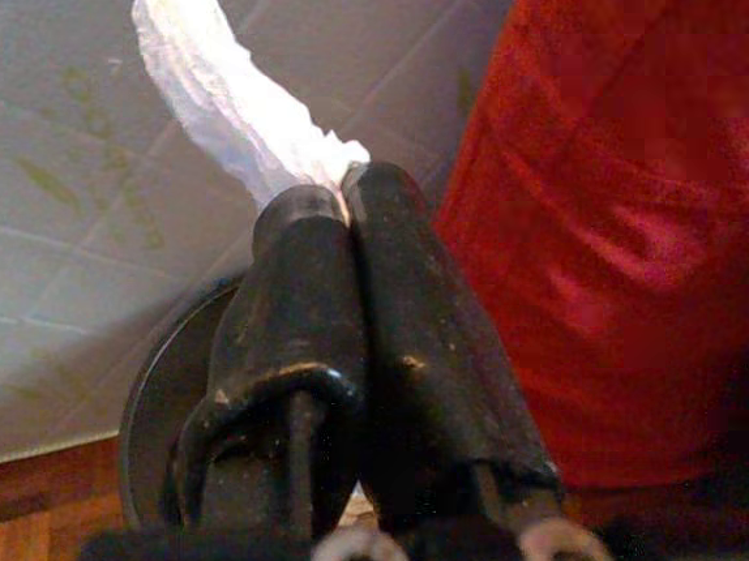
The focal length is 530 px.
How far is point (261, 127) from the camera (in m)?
0.100
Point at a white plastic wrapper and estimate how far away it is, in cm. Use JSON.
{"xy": [234, 112], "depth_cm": 10.0}
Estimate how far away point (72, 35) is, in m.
0.281
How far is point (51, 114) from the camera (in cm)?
31.2
